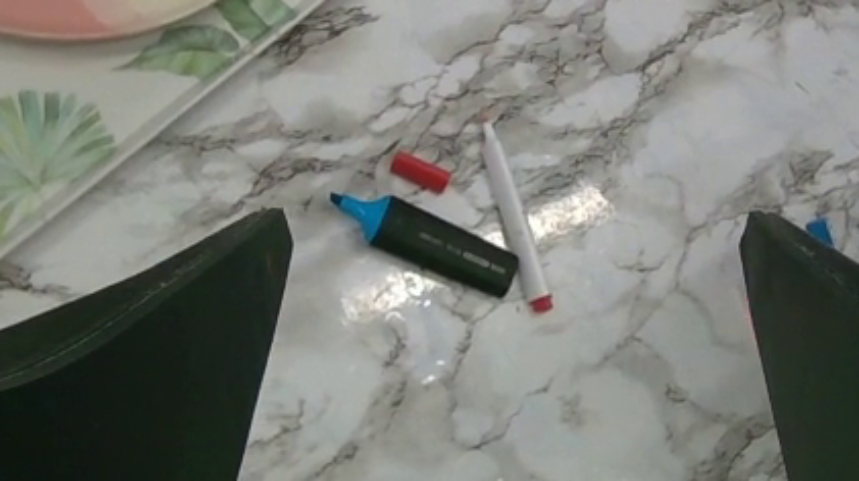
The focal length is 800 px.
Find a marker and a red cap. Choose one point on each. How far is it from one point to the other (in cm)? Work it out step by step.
Marker: pixel (519, 235), depth ≈ 41.9 cm
Red cap: pixel (407, 164), depth ≈ 41.1 cm
Gap across the image ≈ 6.9 cm
Depth gap = 41.9 - 41.1 = 0.8 cm
Straight-line distance = sqrt(gap across the image^2 + depth gap^2) = sqrt(6.9^2 + 0.8^2) = 6.9 cm
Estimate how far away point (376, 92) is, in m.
0.427
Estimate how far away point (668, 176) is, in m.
0.477
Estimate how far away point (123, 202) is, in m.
0.362
